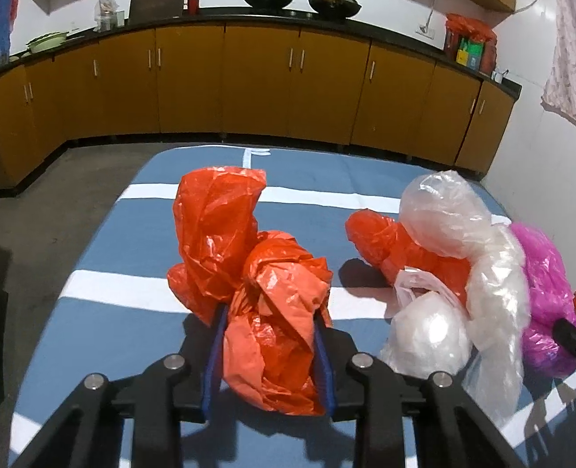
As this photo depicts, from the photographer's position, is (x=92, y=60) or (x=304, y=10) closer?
(x=92, y=60)

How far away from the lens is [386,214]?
0.951 feet

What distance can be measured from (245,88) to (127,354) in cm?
147.1

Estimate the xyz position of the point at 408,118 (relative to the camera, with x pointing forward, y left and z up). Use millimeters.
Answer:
(1442, -742, 706)

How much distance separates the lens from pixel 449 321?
0.123 m

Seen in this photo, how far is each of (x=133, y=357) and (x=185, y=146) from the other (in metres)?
1.586

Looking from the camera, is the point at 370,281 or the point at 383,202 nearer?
the point at 370,281

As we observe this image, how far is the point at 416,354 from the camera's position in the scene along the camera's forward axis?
0.390 feet

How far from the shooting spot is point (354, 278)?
0.213 meters

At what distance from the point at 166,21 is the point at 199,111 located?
0.582m

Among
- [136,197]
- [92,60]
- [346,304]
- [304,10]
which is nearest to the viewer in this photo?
[346,304]

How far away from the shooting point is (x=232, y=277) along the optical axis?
108mm

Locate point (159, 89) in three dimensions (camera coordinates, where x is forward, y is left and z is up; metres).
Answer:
(1.258, 0.707, 0.825)

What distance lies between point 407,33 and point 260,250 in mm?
2248

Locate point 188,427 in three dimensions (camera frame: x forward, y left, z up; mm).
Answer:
(113, 52, -105)

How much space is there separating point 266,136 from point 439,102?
1110 millimetres

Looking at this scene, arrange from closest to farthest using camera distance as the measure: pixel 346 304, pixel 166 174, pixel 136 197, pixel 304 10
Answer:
pixel 346 304 < pixel 136 197 < pixel 166 174 < pixel 304 10

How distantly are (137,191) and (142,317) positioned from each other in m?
0.164

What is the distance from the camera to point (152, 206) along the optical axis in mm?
250

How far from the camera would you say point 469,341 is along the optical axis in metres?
0.122

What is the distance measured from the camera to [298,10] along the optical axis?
128.4 centimetres

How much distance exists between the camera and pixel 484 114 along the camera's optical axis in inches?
53.38

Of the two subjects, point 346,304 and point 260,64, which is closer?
point 346,304
